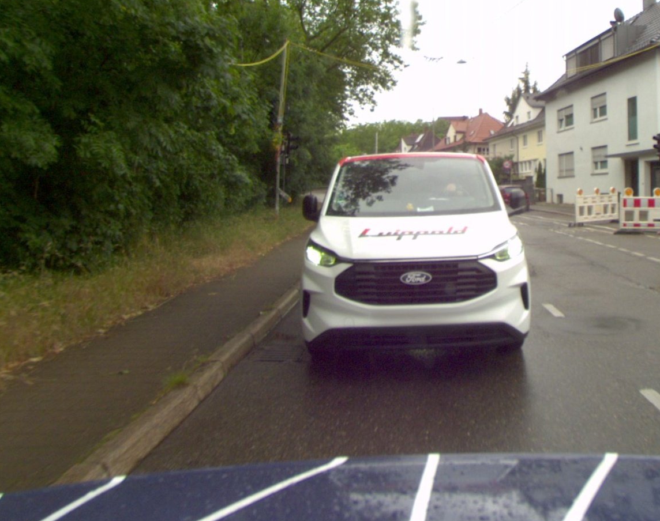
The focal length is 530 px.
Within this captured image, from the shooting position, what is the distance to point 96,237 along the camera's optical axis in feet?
27.5

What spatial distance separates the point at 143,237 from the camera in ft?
31.0

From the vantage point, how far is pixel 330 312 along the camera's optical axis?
13.6 ft

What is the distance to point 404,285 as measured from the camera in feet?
14.0

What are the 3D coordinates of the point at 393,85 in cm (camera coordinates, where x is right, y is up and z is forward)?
(360, 958, 2777)

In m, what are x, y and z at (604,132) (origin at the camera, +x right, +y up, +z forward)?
(15.06, 6.89, 25.91)

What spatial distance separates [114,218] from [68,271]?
0.95m

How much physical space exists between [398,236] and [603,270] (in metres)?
6.27

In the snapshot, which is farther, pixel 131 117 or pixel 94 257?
pixel 94 257

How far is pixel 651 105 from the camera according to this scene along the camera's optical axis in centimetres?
2153

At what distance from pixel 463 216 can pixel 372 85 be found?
2814 centimetres

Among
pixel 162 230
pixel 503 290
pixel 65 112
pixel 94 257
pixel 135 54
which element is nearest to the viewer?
pixel 503 290

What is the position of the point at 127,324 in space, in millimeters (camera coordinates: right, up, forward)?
(-2168, -670, 6642)

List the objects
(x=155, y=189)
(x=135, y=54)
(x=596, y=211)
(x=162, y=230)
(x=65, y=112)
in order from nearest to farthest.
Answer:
(x=135, y=54) < (x=65, y=112) < (x=155, y=189) < (x=162, y=230) < (x=596, y=211)

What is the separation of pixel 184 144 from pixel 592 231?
39.4ft

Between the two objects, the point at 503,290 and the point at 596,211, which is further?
the point at 596,211

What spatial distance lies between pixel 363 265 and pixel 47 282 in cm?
585

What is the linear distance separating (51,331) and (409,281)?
11.3 feet

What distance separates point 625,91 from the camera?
23.6 metres

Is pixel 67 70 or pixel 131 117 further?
pixel 131 117

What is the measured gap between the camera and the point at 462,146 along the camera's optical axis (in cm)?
7169

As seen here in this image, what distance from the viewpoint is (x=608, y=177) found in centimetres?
2585

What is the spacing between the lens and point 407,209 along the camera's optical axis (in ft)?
19.6
